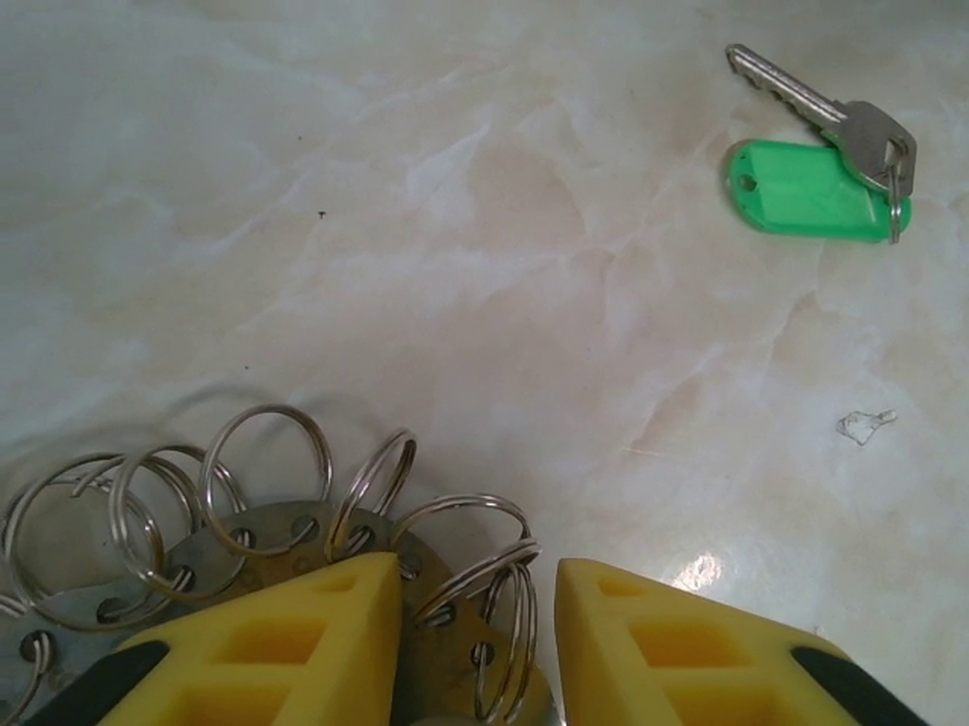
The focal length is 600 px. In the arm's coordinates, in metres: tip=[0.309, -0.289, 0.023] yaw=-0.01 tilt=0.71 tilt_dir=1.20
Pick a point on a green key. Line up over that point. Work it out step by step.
Green key: at (789, 188)
Going straight down, the gripper lands at: (465, 578)
Gap right in the picture ≈ 0.071 m
Gap up in the picture ≈ 0.080 m
Picture right, in the arm's axes = (cos(yaw), sin(yaw)) = (cos(-0.01), sin(-0.01)) = (1.000, -0.010)
Picture up, in the arm's axes = (-sin(yaw), cos(yaw)) = (0.010, 1.000)
Move = gap right · picture right + gap up · picture up = 0.071 · (1.000, -0.010) + 0.080 · (0.010, 1.000) = (0.072, 0.079) m
Target = tip + move = (0.309, -0.289) + (0.072, 0.079) = (0.381, -0.210) m
Length of the move = √(0.072² + 0.079²) = 0.107 m
Lined up already (within 0.02 m)? 0.107 ≥ 0.02, so no
